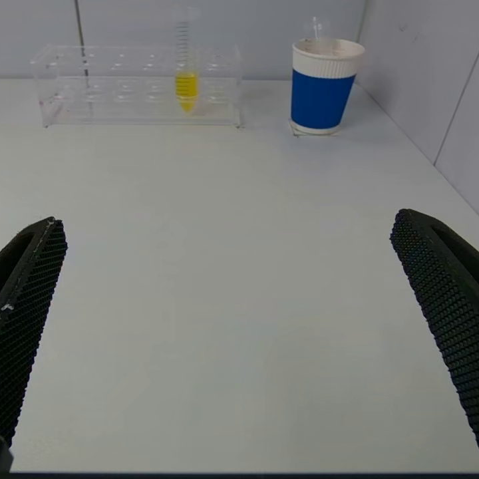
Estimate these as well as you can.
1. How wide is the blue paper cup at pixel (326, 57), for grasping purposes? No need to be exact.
about 6 cm
